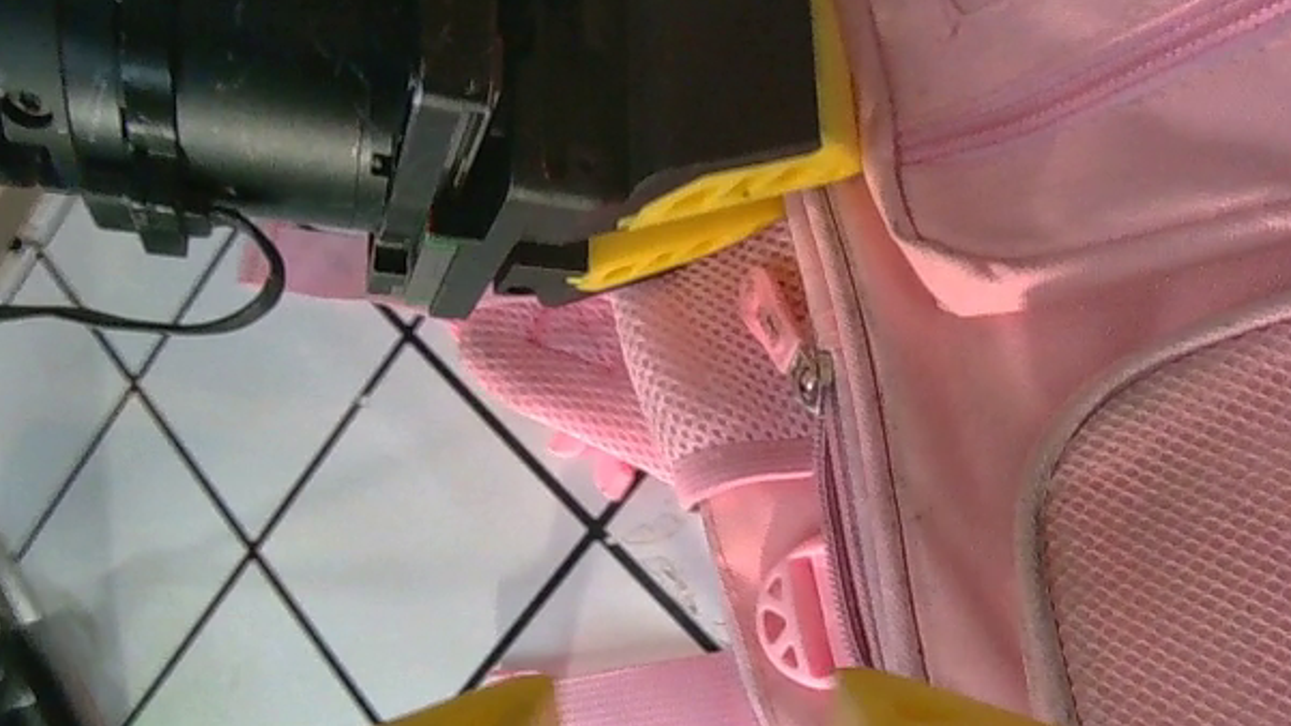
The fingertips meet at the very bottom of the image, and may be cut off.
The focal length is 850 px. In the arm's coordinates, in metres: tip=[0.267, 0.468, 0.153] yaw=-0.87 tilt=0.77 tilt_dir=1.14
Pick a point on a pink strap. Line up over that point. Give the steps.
Pink strap: pixel (639, 716)
Spot straight below the gripper: (894, 644)
Gap right in the image ≈ -0.070 m
Gap up in the image ≈ -0.019 m
Image right, in the arm's axes = (cos(yaw), sin(yaw)) = (cos(-0.87), sin(-0.87)) = (0.645, -0.764)
Image up, in the arm's axes = (-sin(yaw), cos(yaw)) = (0.764, 0.645)
Move = gap right × image right + gap up × image up = -0.070 × (0.645, -0.764) + (-0.019) × (0.764, 0.645) = (-0.060, 0.041) m
Goal = tip + move = (0.267, 0.468) + (-0.060, 0.041) = (0.207, 0.509) m
Distance to move = √((-0.060)² + 0.041²) = 0.073 m
Lined up before the move (within 0.02 m)? 0.073 ≥ 0.02, so no
